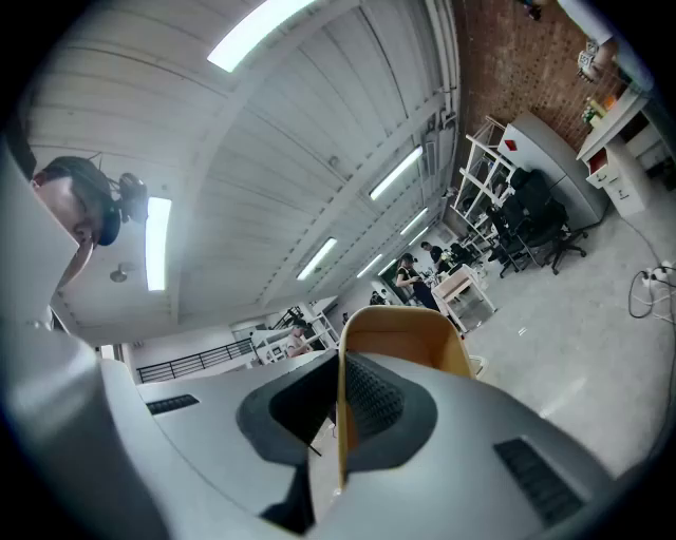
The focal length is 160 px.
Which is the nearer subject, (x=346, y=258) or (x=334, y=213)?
(x=334, y=213)

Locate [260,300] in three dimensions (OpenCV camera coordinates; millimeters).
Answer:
(-1934, 693, 3557)

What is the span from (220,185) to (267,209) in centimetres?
70.0

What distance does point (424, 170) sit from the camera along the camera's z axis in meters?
3.30

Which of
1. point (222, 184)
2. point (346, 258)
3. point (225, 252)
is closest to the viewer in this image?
point (222, 184)

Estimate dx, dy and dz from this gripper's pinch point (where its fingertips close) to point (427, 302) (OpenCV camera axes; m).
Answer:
(1.304, 0.417, 2.125)

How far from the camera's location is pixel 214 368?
5214 mm

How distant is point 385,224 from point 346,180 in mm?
2478

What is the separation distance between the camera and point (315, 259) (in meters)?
3.06

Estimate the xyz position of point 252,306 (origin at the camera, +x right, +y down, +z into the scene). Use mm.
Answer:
(-2128, 851, 3527)

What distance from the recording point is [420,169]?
125.44 inches

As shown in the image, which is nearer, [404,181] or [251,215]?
[251,215]

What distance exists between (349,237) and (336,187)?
172.4 centimetres

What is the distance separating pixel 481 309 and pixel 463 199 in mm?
3301

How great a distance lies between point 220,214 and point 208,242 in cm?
43.1

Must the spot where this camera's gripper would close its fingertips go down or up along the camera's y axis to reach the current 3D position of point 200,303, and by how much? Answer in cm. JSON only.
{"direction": "down", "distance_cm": 53.2}

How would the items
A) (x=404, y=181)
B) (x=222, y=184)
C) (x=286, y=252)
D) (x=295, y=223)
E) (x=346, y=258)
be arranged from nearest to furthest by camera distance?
(x=222, y=184)
(x=295, y=223)
(x=286, y=252)
(x=404, y=181)
(x=346, y=258)

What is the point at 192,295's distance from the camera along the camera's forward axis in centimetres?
209.5

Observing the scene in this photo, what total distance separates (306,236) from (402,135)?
233.9 cm

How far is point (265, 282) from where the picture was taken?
127.52 inches

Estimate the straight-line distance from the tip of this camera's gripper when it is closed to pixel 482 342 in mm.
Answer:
2096

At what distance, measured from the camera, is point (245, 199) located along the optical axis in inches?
64.41

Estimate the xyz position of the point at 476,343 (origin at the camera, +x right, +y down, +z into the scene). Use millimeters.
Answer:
(1519, 811, 1388)

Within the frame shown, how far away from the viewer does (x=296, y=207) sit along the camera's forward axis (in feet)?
7.32

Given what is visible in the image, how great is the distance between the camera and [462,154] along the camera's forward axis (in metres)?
2.61

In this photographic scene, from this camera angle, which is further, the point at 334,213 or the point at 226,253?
the point at 334,213

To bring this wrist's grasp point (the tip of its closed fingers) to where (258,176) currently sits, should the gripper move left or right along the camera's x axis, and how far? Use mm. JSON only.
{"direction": "left", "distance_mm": 919}
